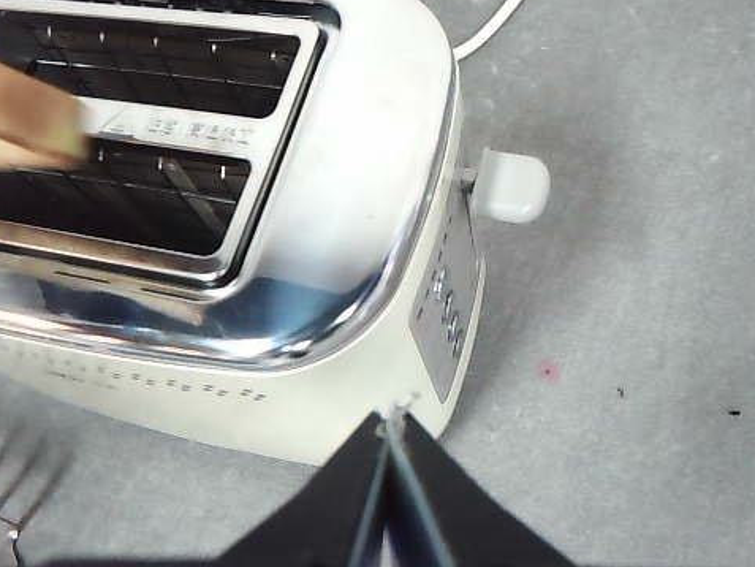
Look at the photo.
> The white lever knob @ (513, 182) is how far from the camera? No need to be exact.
The white lever knob @ (513, 182) sits about 27 cm away.
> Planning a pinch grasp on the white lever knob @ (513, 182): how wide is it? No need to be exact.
The white lever knob @ (513, 182): about 3 cm.
